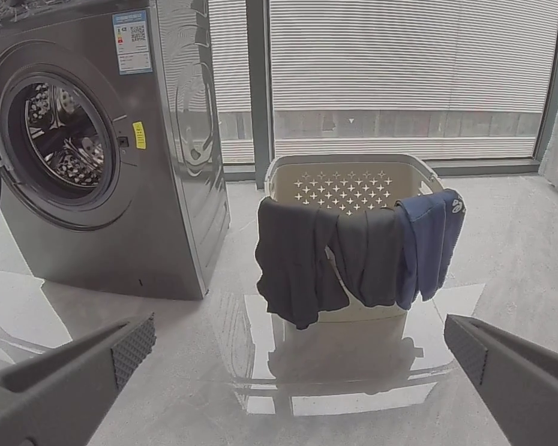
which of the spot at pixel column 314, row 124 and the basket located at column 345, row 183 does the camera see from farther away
spot at pixel column 314, row 124
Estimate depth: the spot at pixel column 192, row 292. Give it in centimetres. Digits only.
82.2
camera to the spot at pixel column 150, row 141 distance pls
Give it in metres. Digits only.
0.572
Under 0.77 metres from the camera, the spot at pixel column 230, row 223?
No.
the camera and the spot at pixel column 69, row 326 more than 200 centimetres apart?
No.
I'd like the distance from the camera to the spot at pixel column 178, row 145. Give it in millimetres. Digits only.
621
